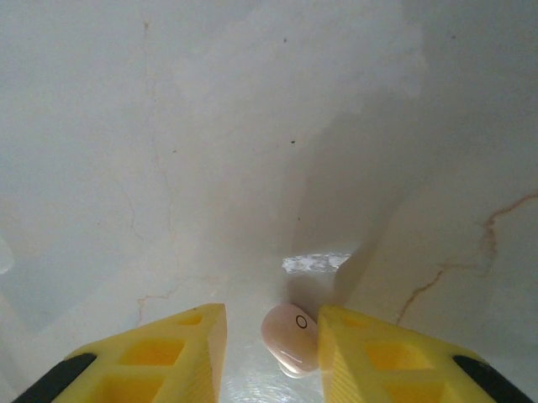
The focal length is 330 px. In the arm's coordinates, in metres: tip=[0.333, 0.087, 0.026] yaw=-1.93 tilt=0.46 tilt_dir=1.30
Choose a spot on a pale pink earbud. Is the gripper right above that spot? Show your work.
Pale pink earbud: pixel (288, 329)
Spot straight below the gripper: (278, 309)
Offset right in the image ≈ 0.005 m
Offset up in the image ≈ -0.005 m
Image right, in the arm's axes = (cos(yaw), sin(yaw)) = (cos(-1.93), sin(-1.93)) = (-0.352, -0.936)
Image up, in the arm's axes = (-sin(yaw), cos(yaw)) = (0.936, -0.352)
Move = offset right × image right + offset up × image up = 0.005 × (-0.352, -0.936) + (-0.005) × (0.936, -0.352) = (-0.006, -0.003) m
Target = tip + move = (0.333, 0.087) + (-0.006, -0.003) = (0.327, 0.084) m
Distance to move = √((-0.006)² + (-0.003)²) = 0.007 m
Lined up (within 0.02 m)? 0.007 < 0.02, so yes
